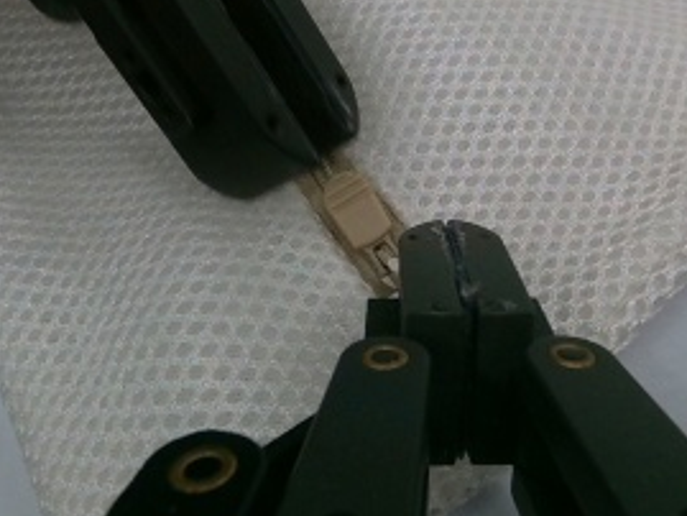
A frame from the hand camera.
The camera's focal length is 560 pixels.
how far away is the spot at pixel (519, 481) from the camera in this shot
Give it in cm. Reply in plain English. 7.3 centimeters from the camera.
Looking at this photo, what's the depth of the tan slider? Give it in cm. Reply in plain English. Write 'NOT_FOUND' for anything that's not in the picture. About 10.1 centimeters.
How far is the spot at pixel (397, 129) away from the spot at pixel (634, 251)? Give it in cm. Reply in plain English. Around 5.3 centimeters, point to point.
